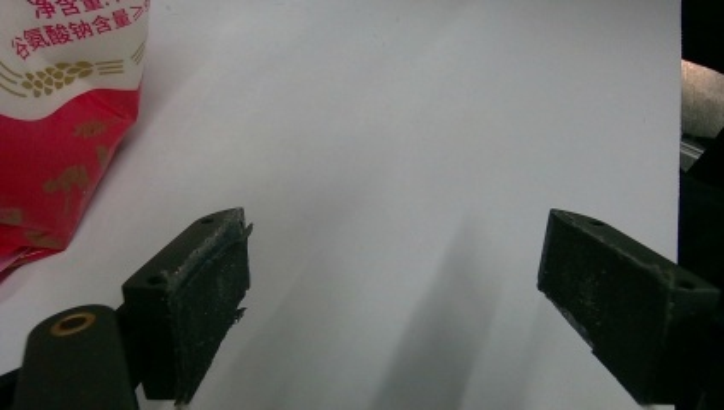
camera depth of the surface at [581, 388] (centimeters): 12
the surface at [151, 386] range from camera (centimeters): 7
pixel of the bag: [58, 103]
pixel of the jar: not found
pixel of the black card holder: not found
